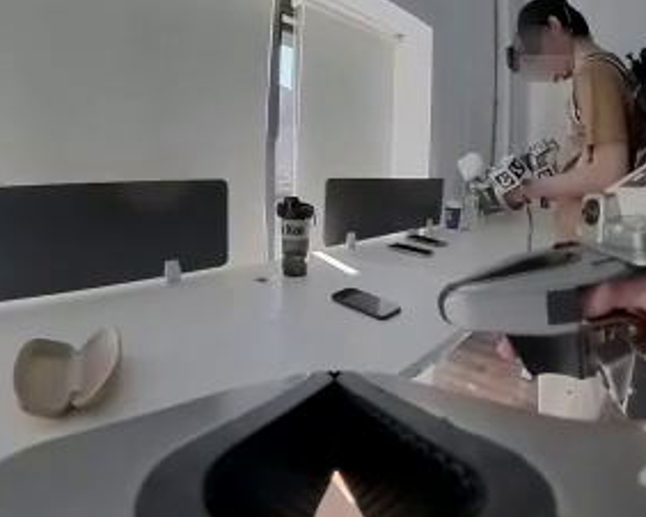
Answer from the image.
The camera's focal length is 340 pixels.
Camera distance of the case seen at (67,369) in metres? Number only.
0.444
Camera distance of pixel (525,383) in metres? Number only.
1.627
Camera distance of pixel (255,250) in metres? Number only.
1.270
Camera distance of pixel (72,88) in metres? Number only.
0.730
